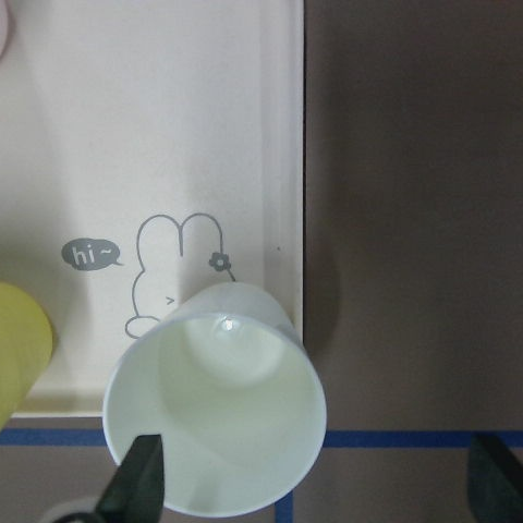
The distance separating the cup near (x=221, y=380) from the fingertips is 11 cm.
